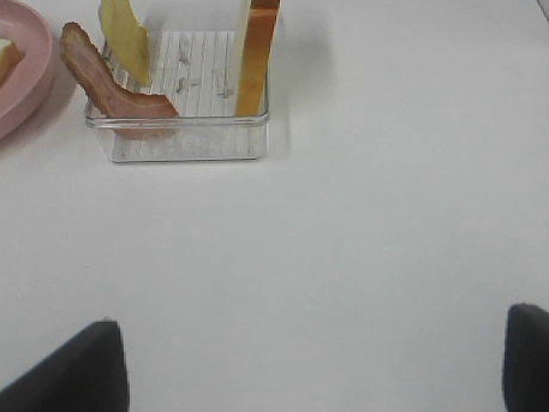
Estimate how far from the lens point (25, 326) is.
That's 0.389 m.
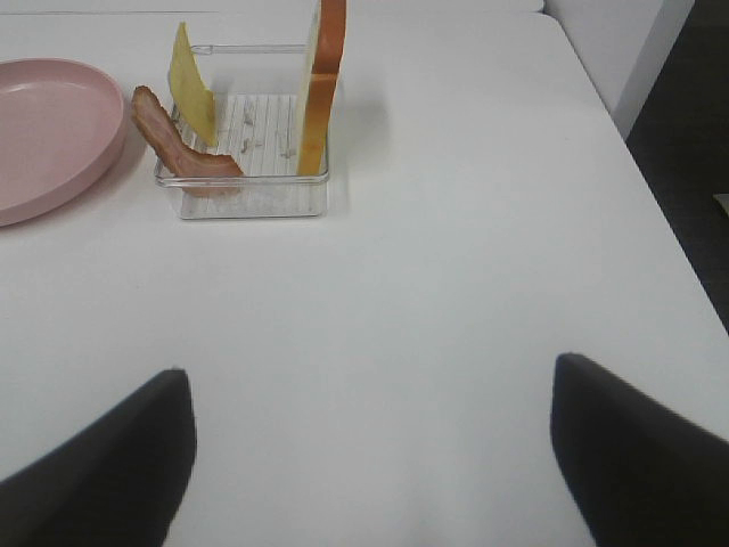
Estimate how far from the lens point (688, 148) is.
That's 1.741 m.
